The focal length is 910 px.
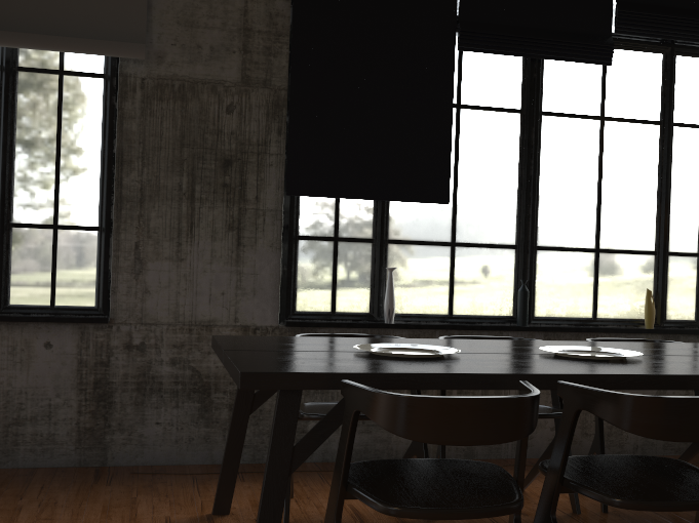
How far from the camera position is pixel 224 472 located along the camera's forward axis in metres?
5.08

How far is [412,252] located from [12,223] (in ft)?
9.07

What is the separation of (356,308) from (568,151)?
2058 mm

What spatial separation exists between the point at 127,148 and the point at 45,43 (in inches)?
32.5

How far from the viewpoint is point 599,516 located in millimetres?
5282

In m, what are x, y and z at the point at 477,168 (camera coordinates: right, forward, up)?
(0.97, 6.83, 0.70)

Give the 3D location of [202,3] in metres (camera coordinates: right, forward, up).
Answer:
(-1.00, 6.28, 1.77)

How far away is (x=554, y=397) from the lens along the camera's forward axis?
5.54 m

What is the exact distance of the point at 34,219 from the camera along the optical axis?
6.16 meters

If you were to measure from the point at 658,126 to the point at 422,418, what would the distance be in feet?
15.9

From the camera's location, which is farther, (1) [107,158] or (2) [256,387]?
(1) [107,158]

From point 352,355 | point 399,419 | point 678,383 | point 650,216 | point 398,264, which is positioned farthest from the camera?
point 650,216

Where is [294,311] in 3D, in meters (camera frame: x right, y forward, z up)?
(-0.39, 6.53, -0.36)

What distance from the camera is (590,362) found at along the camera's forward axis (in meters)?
4.33

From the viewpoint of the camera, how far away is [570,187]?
699cm

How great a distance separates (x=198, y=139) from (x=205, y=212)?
19.7 inches

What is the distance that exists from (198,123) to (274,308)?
4.52 feet

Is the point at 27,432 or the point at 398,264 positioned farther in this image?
the point at 398,264

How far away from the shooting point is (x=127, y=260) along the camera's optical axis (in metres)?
6.19

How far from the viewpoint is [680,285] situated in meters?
7.20

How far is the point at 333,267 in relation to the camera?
21.6ft

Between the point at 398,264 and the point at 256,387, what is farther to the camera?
the point at 398,264

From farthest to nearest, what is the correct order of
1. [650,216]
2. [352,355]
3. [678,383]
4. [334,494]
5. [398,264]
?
1. [650,216]
2. [398,264]
3. [352,355]
4. [678,383]
5. [334,494]
